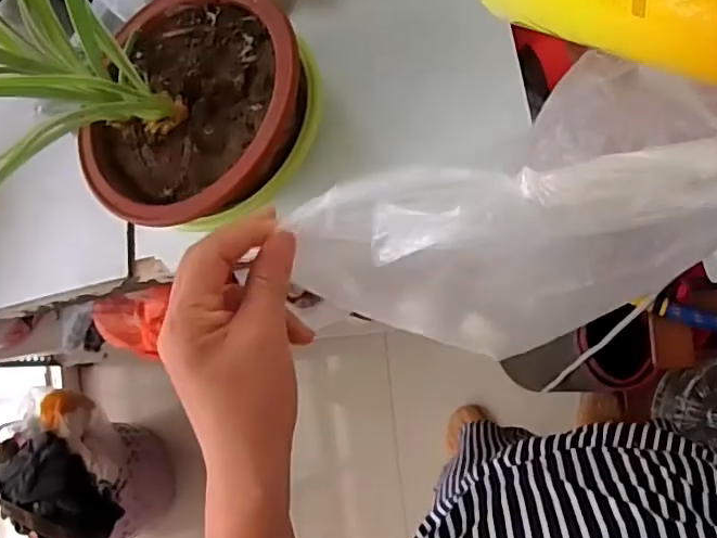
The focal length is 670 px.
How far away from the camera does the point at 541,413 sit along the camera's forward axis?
1234 millimetres

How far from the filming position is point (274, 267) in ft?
1.127

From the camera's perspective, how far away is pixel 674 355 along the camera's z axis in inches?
25.82

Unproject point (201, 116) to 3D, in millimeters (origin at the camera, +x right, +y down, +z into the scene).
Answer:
(-125, -121, 506)

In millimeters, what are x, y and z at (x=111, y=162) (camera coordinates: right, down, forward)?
(-205, -92, 522)

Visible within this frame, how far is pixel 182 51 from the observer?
52.5cm

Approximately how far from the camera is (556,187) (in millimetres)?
285

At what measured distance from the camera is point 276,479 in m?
0.322

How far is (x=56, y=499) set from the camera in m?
1.196

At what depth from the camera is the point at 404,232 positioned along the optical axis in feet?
1.012

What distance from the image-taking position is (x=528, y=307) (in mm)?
357

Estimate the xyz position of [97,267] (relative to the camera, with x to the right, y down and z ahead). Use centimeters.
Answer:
(-26.4, -0.8, 63.7)
